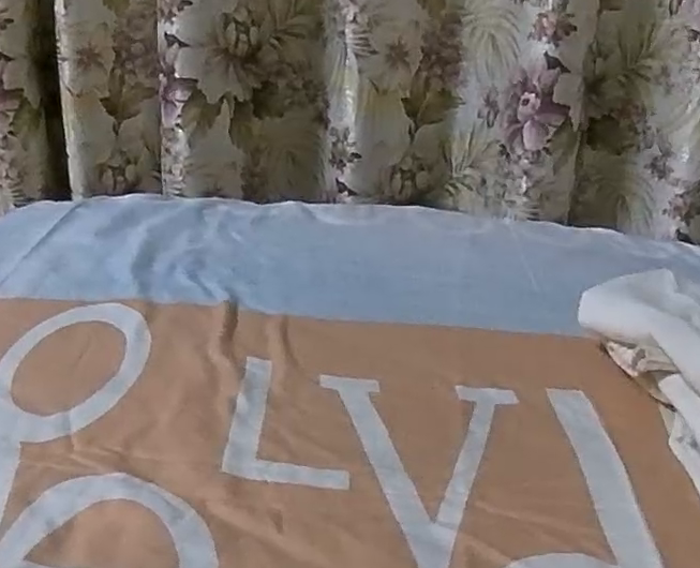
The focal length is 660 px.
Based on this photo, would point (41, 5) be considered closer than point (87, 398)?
No

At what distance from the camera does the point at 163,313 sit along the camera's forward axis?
1.450 ft

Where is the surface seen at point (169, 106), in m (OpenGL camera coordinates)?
(-0.213, 0.221, -0.763)

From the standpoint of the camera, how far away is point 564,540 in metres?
0.269

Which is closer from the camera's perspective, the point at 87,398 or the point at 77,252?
the point at 87,398

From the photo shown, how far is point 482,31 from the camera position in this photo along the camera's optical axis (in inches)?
31.37

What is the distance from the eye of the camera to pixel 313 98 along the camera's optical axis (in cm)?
86.6

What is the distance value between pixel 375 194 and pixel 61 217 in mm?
410

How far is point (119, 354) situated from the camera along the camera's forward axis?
39.4 cm

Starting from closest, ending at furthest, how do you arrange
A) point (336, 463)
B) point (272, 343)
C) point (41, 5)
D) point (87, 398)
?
point (336, 463), point (87, 398), point (272, 343), point (41, 5)

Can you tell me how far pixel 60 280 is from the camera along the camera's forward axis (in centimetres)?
48.9

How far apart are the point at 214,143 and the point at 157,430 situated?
0.538m

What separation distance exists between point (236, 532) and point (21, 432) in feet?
0.463

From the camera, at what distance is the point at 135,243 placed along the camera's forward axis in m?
0.547

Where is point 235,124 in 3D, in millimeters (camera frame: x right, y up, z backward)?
(-142, 205, -815)

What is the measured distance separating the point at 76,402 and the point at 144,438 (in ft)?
0.183

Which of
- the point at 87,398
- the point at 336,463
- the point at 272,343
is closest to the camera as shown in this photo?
the point at 336,463

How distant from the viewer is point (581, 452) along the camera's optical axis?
328 mm

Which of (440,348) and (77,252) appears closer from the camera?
(440,348)

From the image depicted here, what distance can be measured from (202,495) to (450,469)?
0.398 feet

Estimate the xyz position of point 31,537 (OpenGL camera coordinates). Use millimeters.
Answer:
(-140, -106, -248)

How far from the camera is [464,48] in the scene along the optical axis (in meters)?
0.827

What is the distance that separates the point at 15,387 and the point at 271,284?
205 millimetres
